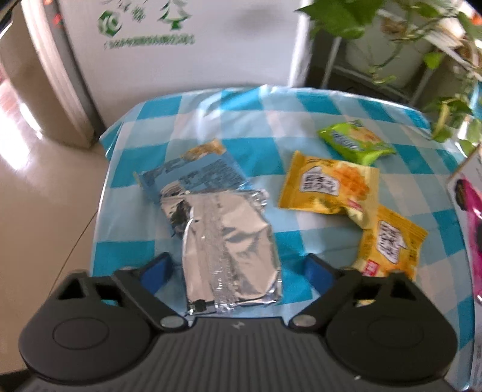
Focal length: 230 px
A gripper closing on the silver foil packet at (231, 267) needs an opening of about 54 millimeters.
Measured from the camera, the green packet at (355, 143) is 211 millimeters away.
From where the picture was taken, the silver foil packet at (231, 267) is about 121 millimeters away.
